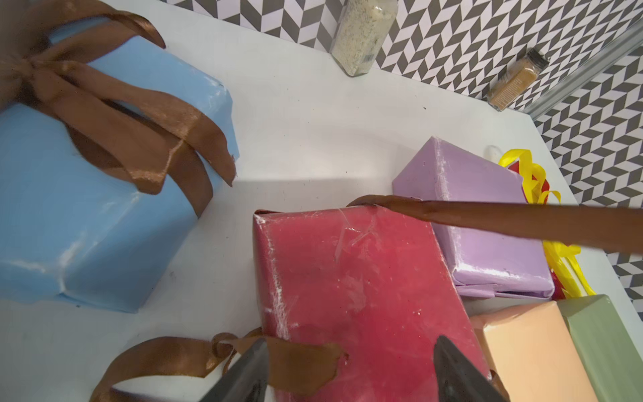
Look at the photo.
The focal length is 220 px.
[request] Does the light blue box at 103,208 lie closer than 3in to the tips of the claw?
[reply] no
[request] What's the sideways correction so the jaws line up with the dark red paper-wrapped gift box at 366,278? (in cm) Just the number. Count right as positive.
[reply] 1.9
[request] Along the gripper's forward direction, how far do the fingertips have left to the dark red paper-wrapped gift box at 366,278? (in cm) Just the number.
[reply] 3.9
